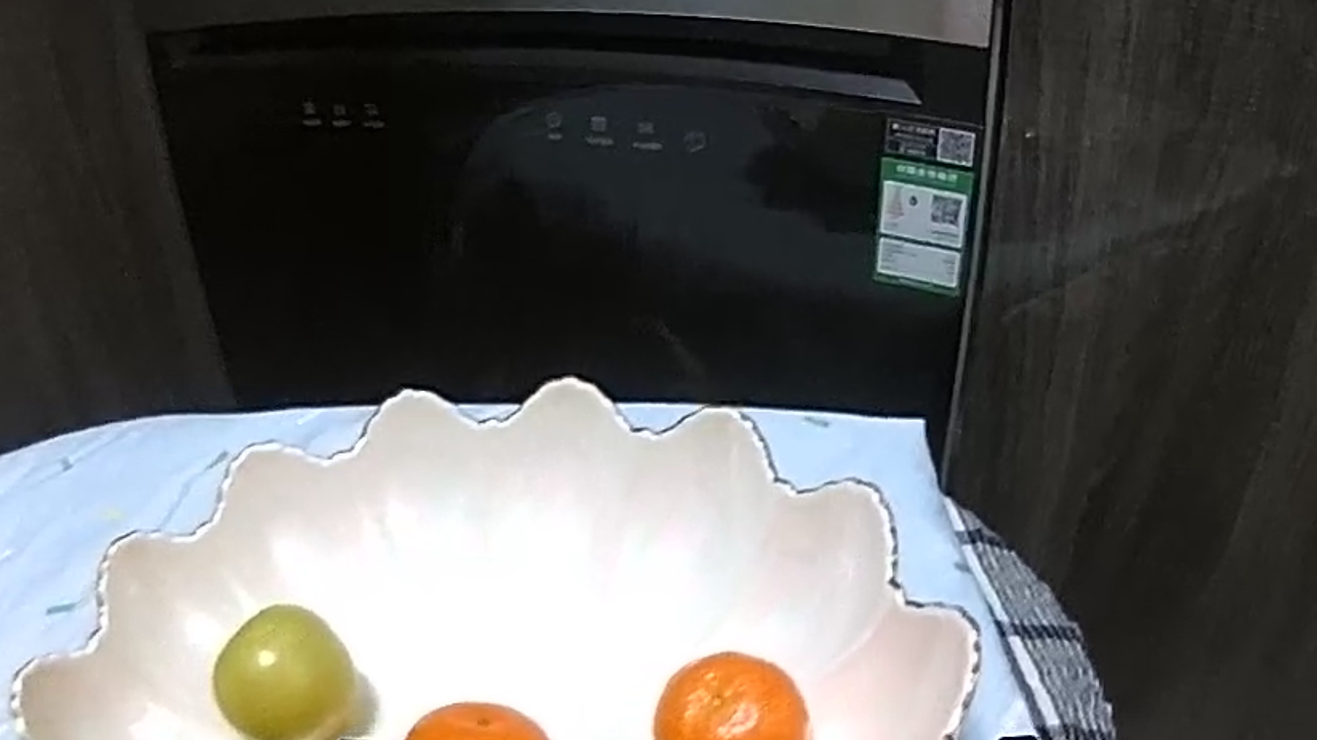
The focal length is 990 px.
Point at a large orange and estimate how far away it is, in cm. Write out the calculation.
Position in the image: (728, 727)
Endpoints: (654, 727), (809, 727)
Apparent span = 809 - 654 = 155 px
Real span ~ 4.5 cm
Depth = focal length * real span / apparent span = 990 * 4.5 / 155 = 28.7 cm
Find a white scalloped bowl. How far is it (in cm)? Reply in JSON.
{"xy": [540, 561], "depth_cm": 35.8}
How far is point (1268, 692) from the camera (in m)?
0.510
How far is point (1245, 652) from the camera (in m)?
0.503
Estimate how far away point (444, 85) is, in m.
0.521
